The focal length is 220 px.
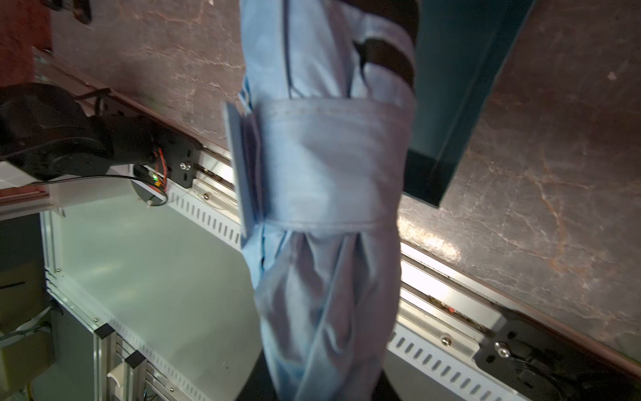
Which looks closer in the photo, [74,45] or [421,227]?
[421,227]

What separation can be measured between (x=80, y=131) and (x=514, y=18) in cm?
39.9

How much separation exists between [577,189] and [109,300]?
0.796 m

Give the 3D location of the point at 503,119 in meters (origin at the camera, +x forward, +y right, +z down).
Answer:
(0.197, 0.165, -0.063)

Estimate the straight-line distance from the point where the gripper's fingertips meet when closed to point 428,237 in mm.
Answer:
189

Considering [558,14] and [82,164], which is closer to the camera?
[558,14]

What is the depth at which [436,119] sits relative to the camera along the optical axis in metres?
0.214

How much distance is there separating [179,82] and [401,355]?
449 mm

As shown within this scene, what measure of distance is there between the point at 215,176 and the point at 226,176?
0.024 meters

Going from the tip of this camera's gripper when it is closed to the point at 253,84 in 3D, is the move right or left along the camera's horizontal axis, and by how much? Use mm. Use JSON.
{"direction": "left", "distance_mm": 19}

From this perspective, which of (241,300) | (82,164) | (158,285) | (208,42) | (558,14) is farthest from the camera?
(158,285)

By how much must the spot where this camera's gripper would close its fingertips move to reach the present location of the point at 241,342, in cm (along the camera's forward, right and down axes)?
(28.3, -12.7, 17.8)

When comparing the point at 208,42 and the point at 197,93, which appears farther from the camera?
the point at 197,93

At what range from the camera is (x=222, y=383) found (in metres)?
0.422

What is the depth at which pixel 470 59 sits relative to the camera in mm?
195

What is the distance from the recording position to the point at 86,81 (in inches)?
15.15

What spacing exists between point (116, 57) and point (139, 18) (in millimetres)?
77

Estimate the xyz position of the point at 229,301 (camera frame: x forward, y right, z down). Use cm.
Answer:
(36.8, -14.3, 16.1)

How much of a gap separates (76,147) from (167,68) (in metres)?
0.153

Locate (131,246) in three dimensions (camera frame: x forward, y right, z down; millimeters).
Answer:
(437, -361, 92)

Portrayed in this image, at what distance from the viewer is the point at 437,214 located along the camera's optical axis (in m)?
0.233

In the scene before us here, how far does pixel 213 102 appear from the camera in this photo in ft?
0.990

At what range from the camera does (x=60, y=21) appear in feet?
1.232

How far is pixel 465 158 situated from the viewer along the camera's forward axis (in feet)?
0.701

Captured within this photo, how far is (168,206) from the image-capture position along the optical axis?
375 millimetres

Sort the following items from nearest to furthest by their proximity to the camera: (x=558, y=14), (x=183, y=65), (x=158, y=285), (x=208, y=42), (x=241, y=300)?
1. (x=558, y=14)
2. (x=208, y=42)
3. (x=183, y=65)
4. (x=241, y=300)
5. (x=158, y=285)

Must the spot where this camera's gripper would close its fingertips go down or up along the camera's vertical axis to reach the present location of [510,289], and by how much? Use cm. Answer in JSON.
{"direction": "down", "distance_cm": 3.6}
